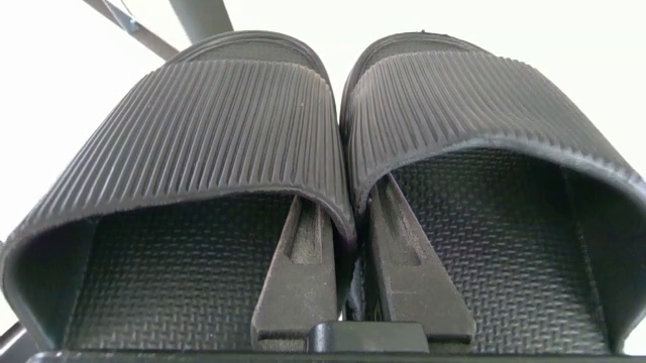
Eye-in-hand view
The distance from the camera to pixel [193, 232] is 10.9 centimetres.
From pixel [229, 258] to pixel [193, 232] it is 1.6 centimetres.
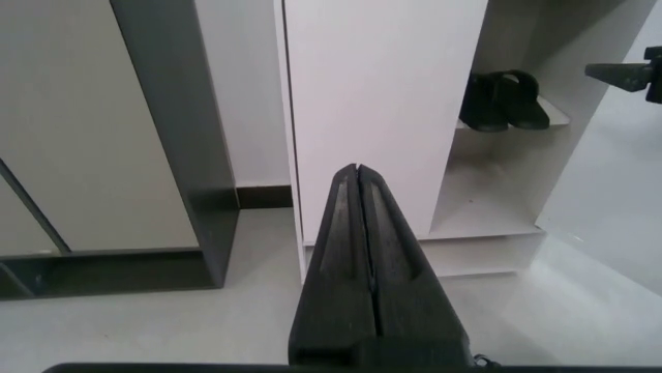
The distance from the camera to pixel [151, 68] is 35.5 centimetres.
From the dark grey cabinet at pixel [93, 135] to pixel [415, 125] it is 36.5 centimetres.
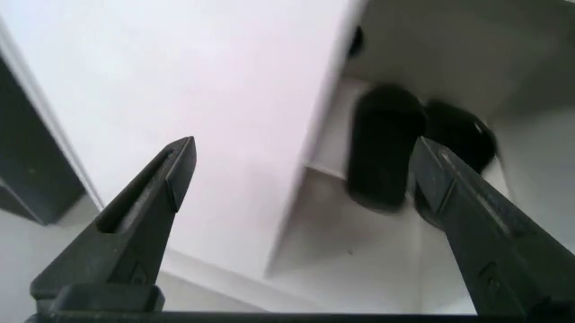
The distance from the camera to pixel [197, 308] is 37.2 centimetres.
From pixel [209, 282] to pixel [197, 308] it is 3.5 centimetres.
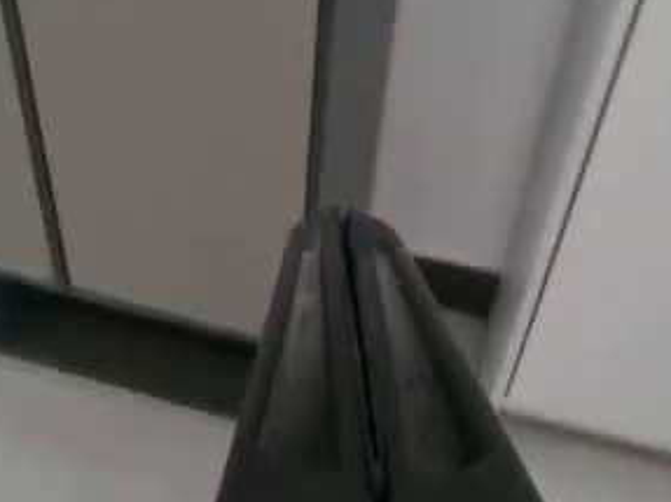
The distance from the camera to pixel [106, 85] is 46.3 centimetres.
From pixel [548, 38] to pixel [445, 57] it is 8.0 centimetres.
